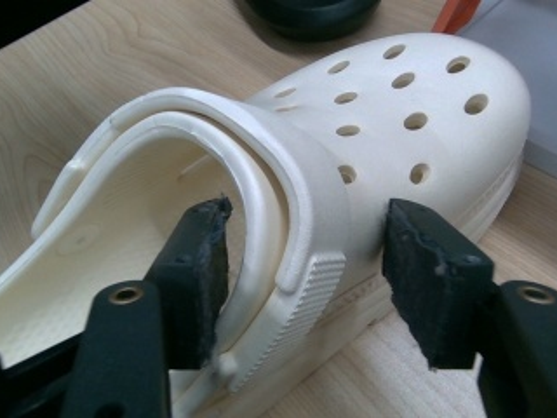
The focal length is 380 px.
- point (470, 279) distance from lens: 3 inches.
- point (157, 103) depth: 4 inches.
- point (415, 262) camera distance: 3 inches.
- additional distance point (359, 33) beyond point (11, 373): 8 inches.
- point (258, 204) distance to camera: 3 inches.
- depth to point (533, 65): 8 inches.
